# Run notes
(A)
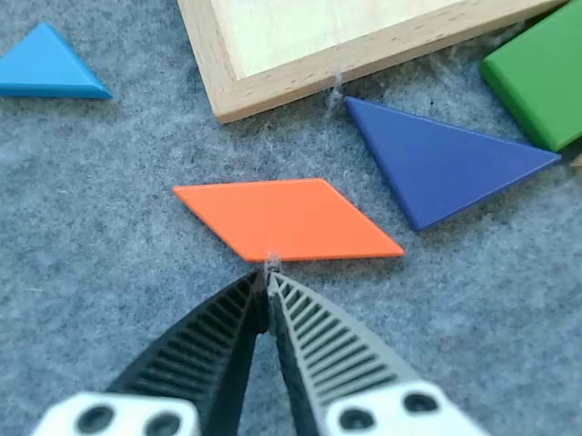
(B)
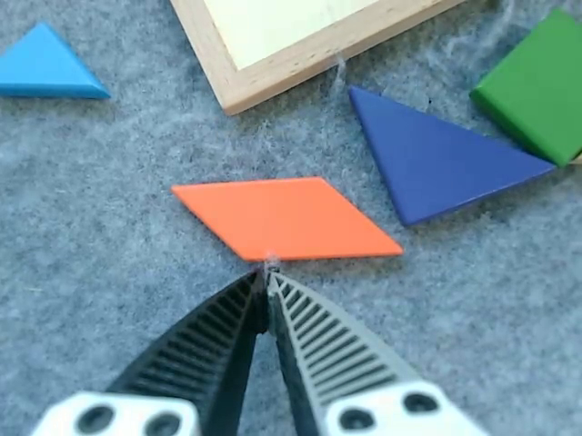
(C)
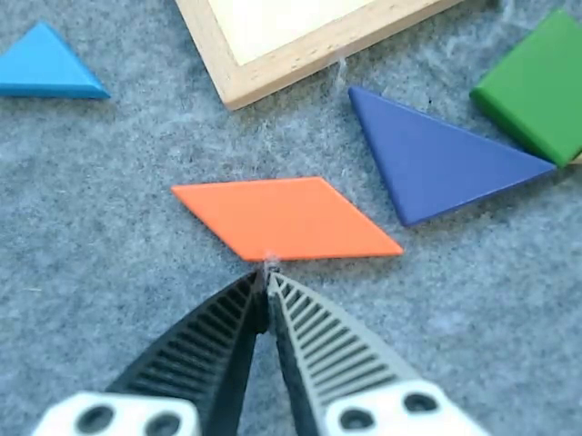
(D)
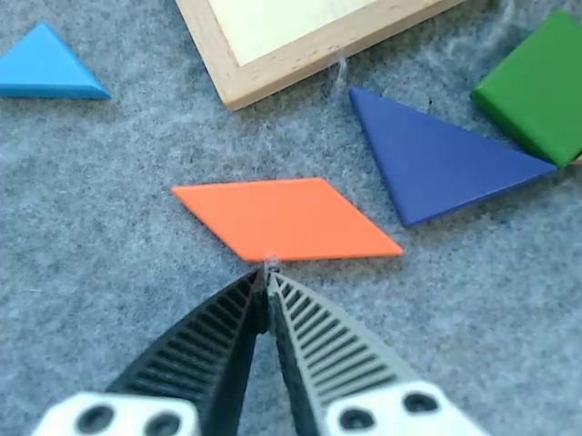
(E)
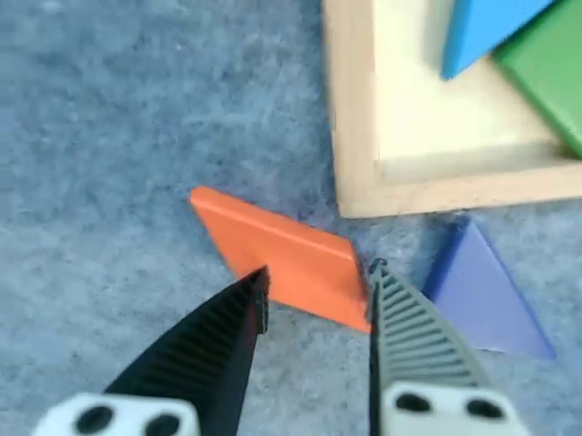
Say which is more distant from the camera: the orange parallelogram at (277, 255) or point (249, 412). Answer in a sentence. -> That would be point (249, 412).
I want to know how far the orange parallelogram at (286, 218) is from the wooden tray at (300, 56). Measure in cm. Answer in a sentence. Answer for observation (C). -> I'd say 5.1 centimetres.
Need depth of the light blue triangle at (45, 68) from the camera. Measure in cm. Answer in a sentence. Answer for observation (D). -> I'd say 13.7 centimetres.
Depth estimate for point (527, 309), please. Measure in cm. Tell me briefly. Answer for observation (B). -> About 12.5 centimetres from the camera.
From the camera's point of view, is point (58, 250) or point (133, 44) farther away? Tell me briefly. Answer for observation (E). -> Probably point (58, 250).
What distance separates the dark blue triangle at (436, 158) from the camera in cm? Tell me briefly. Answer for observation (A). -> Looks like 12.3 centimetres.
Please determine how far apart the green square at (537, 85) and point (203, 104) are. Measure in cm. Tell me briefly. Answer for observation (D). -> Roughly 10.4 centimetres.
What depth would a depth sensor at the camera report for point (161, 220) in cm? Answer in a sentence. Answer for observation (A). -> I'd estimate 13.9 centimetres.
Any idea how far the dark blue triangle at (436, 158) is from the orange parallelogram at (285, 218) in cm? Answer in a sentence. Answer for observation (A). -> I'd say 4.9 centimetres.
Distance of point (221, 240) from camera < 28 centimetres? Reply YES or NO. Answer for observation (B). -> YES
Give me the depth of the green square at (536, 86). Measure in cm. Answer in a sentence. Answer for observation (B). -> It's 12.1 centimetres away.
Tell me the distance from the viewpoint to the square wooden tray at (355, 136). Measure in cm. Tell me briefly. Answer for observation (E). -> Maybe 9.6 centimetres.
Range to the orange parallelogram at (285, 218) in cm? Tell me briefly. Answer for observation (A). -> 12.6 centimetres from the camera.
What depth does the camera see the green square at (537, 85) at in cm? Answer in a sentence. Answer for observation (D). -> That's 12.1 centimetres.
